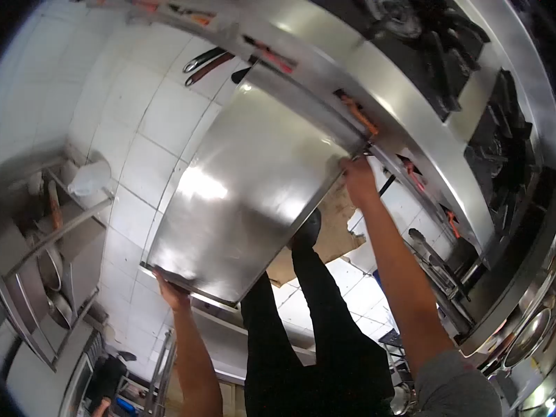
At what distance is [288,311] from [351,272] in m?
0.51

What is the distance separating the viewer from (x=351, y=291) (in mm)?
1167

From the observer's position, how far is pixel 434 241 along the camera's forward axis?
1041 mm

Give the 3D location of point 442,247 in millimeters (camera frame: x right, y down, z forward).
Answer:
(1034, 234, 1026)

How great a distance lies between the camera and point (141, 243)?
1.00 m

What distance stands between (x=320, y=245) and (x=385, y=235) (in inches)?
25.45

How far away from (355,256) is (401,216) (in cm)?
34.5

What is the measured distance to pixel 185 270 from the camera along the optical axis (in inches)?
22.27

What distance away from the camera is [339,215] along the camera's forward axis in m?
1.00

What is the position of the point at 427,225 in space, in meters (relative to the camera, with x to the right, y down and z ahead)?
(0.865, 0.085, 1.010)

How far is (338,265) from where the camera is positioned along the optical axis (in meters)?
1.11

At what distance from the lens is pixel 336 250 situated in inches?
40.47

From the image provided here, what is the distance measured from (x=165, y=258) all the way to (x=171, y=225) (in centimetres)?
11.3

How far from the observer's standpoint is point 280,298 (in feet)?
3.78

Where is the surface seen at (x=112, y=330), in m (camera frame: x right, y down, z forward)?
(-1.414, 0.993, 1.155)

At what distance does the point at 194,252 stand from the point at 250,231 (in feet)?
0.56

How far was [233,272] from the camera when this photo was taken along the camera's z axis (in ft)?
2.00

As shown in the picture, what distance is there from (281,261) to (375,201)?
950 mm
